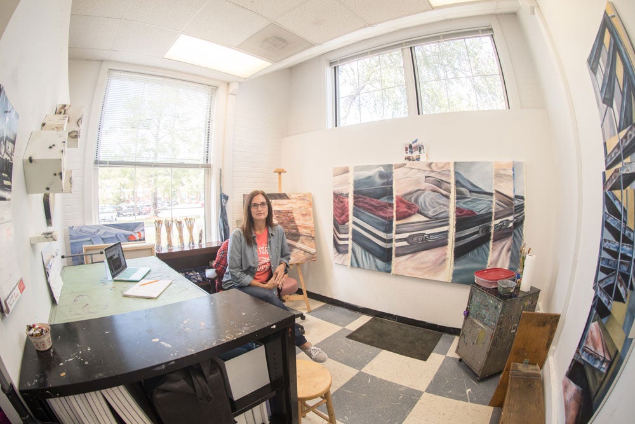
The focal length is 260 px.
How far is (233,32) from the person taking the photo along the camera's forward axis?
246 cm

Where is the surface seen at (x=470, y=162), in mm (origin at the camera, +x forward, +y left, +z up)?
(2639, -1559, 503)

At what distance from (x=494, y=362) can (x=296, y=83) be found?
14.1 ft

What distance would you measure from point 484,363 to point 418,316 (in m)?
0.91

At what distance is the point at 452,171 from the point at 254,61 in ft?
8.51

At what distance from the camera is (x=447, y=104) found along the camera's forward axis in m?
2.94

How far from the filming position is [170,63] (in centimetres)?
302

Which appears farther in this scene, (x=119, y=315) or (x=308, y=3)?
(x=308, y=3)

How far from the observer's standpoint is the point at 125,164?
308cm

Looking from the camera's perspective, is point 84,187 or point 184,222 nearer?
point 84,187

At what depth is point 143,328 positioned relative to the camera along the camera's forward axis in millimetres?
1080

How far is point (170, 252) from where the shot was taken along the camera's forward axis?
299 cm

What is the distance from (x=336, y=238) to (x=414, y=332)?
1414mm

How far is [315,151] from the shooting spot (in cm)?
373

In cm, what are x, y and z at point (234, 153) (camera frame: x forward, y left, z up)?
(376, 120, 85)

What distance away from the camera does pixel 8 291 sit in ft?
2.47

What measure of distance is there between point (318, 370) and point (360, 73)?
11.6ft

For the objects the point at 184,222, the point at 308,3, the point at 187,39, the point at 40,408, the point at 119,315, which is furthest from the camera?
the point at 184,222

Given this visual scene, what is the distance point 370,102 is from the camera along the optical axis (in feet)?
11.3

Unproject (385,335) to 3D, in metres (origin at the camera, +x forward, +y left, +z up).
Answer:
(2.77, -0.73, -1.32)

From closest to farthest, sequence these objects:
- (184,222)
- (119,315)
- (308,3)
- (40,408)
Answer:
(40,408) → (119,315) → (308,3) → (184,222)

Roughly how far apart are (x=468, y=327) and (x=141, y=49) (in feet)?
13.7
